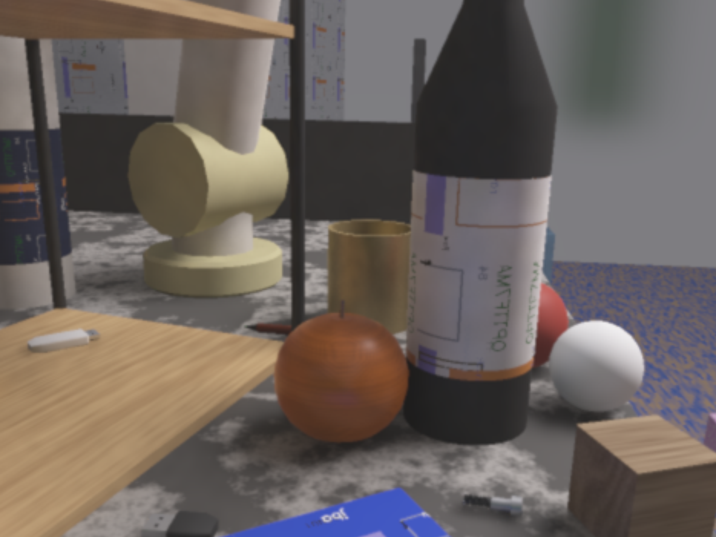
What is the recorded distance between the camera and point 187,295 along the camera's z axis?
651mm

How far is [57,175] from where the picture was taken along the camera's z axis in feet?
2.030

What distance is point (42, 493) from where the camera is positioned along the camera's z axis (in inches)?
12.47

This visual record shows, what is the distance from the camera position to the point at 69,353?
48.8 centimetres

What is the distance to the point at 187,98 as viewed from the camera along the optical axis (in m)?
0.633

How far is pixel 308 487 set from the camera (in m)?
0.339

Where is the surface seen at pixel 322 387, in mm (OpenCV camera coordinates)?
(-18, 61, 350)

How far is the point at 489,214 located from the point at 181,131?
0.366 meters

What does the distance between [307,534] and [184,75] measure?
47.3 cm

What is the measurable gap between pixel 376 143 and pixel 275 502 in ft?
2.551

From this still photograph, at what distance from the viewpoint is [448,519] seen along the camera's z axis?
31.4 centimetres

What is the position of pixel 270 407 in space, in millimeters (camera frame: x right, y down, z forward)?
(-55, 87, 426)

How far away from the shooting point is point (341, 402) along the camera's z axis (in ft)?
1.149

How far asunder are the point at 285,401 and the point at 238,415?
0.064m

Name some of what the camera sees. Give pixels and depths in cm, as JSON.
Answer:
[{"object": "ball", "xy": [597, 365], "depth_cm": 40.1}, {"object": "plug", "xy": [62, 341], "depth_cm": 49.3}, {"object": "mug", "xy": [370, 270], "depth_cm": 54.5}]

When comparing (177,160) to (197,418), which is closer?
(197,418)
